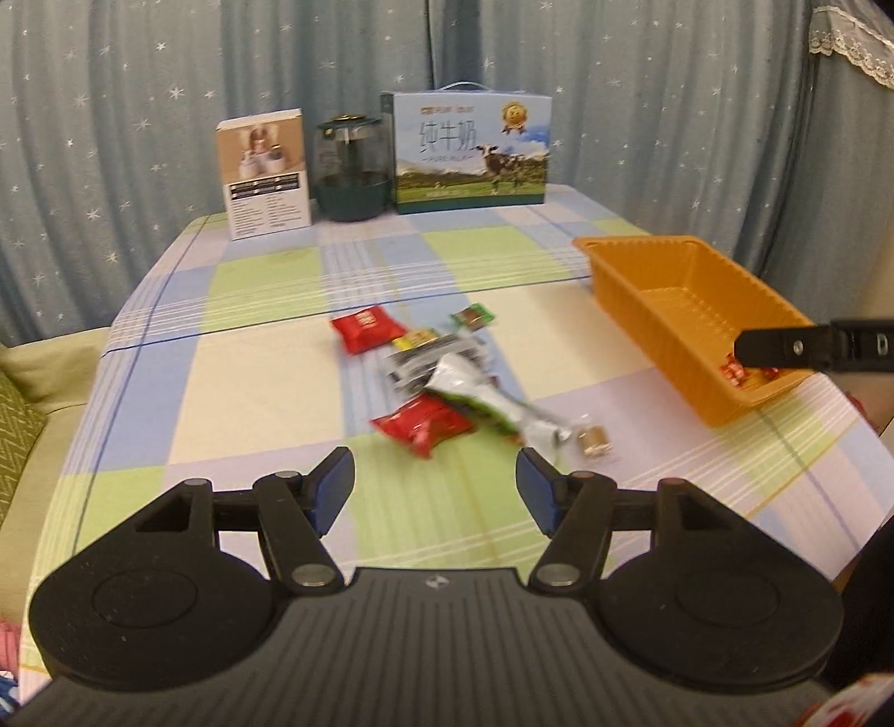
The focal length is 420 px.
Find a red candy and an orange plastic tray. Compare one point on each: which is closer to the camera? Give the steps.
Red candy: at (367, 329), depth ≈ 37.3 cm
Orange plastic tray: at (681, 298), depth ≈ 46.9 cm
Depths: 37.3 < 46.9
Closer to the camera: red candy
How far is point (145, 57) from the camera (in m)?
0.507
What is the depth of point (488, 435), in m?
0.307
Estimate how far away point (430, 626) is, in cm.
4.9
